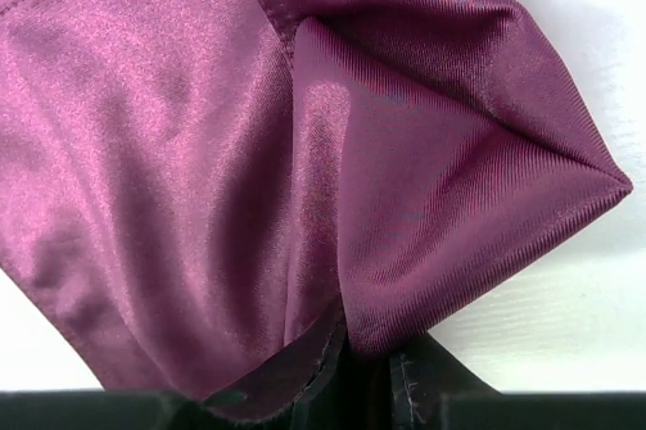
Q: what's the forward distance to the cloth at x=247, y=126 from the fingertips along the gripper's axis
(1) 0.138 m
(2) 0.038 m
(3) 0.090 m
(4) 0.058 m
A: (2)
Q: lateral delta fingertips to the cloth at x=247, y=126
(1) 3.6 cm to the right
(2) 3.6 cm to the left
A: (2)
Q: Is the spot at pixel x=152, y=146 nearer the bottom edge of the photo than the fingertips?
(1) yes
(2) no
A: (2)
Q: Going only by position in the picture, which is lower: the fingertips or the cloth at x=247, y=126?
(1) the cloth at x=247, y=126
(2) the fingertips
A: (2)
